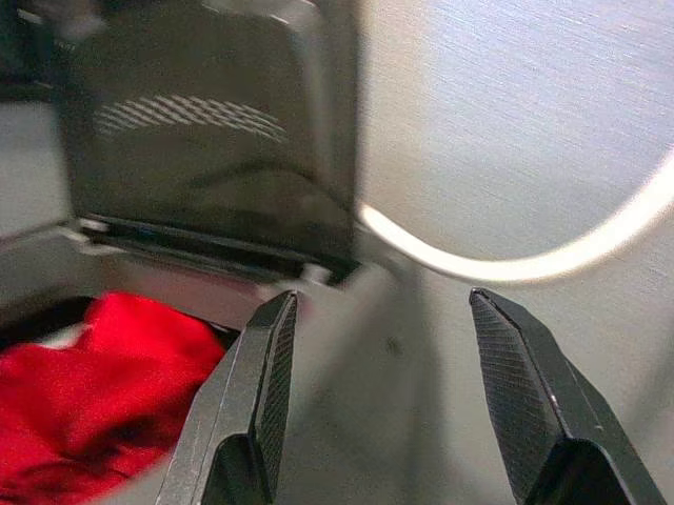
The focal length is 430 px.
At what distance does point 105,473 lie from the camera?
0.33m

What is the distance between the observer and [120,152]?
1.648 feet

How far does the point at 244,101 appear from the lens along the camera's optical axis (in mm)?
387

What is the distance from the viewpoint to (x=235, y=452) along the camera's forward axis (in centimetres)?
6.9

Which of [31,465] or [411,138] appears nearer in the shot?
[31,465]

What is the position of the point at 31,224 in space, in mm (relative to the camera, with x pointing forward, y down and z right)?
(537, -29, -394)

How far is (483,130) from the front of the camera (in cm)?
42.9

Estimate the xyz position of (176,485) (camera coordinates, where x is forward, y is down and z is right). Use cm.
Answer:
(6.1, 3.4, -2.4)

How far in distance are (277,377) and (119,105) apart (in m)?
0.50

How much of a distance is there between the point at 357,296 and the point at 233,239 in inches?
6.38

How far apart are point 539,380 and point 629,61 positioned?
39.2cm

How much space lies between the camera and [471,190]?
1.490 ft

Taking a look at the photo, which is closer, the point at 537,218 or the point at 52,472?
the point at 52,472

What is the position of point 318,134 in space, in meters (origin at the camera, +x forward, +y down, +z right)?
(0.356, -0.095, -0.017)

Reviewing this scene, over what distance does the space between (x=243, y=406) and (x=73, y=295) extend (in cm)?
57.2

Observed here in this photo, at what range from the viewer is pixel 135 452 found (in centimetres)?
33.9

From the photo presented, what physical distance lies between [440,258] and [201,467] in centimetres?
28.6

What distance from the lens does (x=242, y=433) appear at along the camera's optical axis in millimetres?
67

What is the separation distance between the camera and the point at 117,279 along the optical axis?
1.724 feet

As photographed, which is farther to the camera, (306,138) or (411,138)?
(411,138)

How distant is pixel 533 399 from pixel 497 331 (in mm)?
22
